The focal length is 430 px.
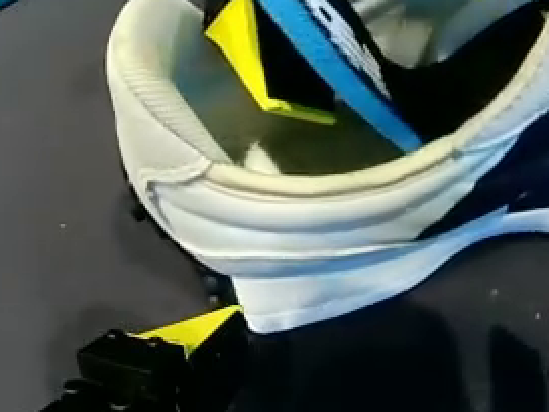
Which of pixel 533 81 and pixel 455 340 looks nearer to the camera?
pixel 533 81

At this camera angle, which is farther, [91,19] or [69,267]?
[91,19]

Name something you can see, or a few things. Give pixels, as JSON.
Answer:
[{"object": "insole", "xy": [315, 31]}]

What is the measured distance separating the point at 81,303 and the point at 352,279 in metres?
0.140

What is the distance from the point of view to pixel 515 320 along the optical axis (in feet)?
0.501

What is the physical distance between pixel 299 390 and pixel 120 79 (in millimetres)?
130

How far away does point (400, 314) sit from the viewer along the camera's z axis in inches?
6.55

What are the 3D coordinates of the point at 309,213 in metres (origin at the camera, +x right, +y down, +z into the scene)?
(0.009, 0.002, 0.104)

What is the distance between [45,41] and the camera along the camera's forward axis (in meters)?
0.305

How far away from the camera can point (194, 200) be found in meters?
0.110

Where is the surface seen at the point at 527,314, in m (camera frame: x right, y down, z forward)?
(0.102, 0.049, 0.152)

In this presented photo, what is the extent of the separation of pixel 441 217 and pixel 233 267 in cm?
6.3

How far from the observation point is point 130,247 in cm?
20.6

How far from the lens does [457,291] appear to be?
16.4cm

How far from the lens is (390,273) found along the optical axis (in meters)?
0.144

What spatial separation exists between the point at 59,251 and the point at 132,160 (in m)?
0.136

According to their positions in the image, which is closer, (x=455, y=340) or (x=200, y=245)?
(x=200, y=245)

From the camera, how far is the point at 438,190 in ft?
0.333
